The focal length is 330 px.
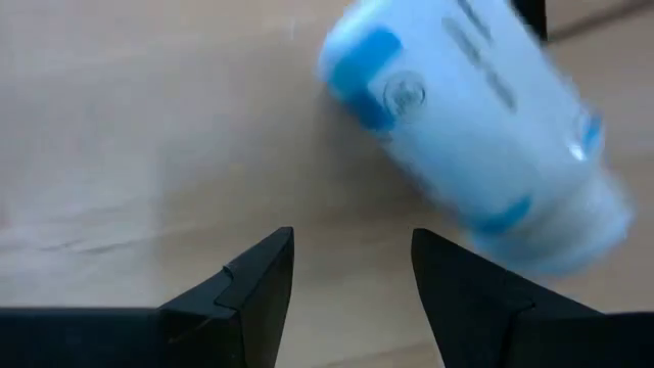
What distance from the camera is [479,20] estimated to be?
6.4cm

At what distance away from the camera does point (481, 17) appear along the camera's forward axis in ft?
0.211

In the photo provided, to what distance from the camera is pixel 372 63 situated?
6.5cm

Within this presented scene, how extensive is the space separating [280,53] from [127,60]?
5.0 centimetres

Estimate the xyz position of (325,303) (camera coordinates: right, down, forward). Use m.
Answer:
(-0.001, 0.044, 0.126)

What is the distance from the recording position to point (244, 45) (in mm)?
110

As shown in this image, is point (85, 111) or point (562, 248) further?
point (85, 111)

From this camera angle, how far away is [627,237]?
0.133 metres

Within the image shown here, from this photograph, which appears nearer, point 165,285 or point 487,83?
point 487,83

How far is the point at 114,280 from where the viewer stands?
119mm

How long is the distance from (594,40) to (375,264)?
0.115 meters

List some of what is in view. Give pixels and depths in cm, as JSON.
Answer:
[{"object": "blue label", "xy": [480, 133], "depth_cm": 6.9}]

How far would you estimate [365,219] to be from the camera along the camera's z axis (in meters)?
0.122

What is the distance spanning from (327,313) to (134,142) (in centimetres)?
9.3

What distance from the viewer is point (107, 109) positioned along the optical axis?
110mm

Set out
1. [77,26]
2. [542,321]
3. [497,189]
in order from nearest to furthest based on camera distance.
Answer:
[542,321] → [497,189] → [77,26]

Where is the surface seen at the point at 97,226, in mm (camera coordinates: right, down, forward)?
(-81, 14, 115)

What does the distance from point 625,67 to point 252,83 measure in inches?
5.39
